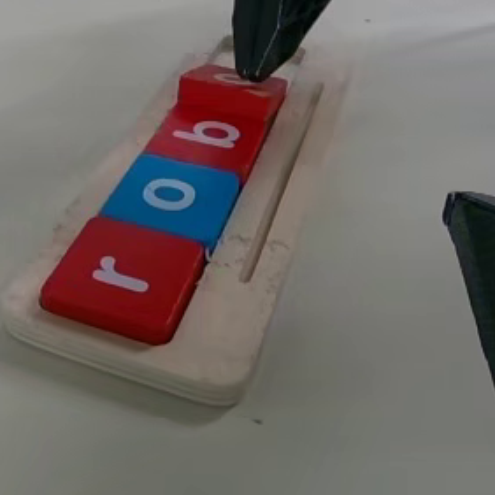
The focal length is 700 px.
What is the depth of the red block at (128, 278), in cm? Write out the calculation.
Real span ≈ 3.4 cm
Opposite edges: (64, 258), (188, 298)
Span in the image = √((188 - 64)² + (298 - 258)²) = 130 px
Depth = focal length × real span / span in the image = 700 × 3.4 / 130 = 18.3 cm
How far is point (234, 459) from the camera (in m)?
0.155
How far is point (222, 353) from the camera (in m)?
0.167
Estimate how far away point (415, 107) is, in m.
0.278
